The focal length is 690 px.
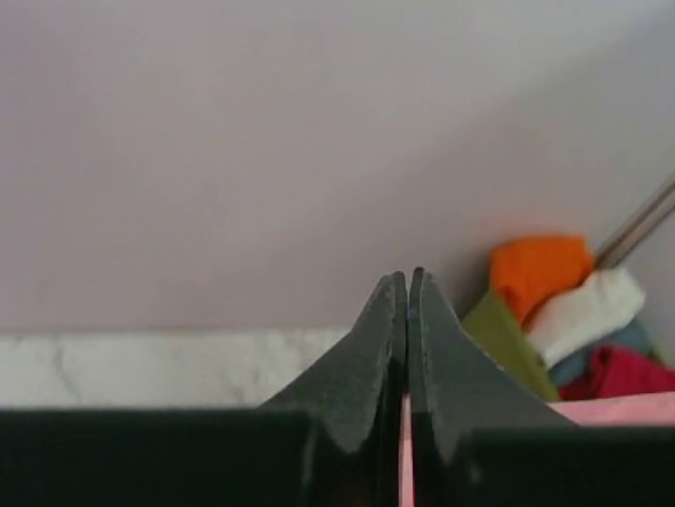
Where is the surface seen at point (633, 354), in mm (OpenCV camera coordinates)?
(354, 121, 793)

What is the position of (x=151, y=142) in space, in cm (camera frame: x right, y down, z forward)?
(-14.6, -8.9, 55.8)

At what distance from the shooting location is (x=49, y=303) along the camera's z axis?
0.678 m

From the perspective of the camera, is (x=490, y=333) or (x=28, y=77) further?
(x=490, y=333)

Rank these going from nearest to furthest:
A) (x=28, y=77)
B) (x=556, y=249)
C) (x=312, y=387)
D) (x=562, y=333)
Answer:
(x=312, y=387) → (x=28, y=77) → (x=562, y=333) → (x=556, y=249)

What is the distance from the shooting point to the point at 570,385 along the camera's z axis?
0.774 metres

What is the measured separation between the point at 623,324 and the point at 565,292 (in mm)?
83

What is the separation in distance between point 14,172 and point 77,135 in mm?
57

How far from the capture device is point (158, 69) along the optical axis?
0.504m

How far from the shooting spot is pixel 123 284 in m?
0.687

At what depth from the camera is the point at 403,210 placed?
0.729m

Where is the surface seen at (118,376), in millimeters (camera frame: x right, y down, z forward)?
(-214, 120, 712)

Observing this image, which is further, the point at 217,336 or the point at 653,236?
the point at 653,236

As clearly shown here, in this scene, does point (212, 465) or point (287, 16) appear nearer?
point (212, 465)

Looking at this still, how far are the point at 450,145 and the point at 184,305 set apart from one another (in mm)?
323

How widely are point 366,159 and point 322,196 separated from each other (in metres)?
0.058

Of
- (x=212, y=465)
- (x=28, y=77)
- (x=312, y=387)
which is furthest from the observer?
(x=28, y=77)

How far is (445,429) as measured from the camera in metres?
0.071

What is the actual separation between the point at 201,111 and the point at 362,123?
0.143 metres

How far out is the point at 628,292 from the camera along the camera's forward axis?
85.4 centimetres

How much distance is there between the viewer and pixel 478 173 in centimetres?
71.7

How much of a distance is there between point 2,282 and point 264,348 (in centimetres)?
28.7

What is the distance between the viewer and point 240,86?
1.759 feet
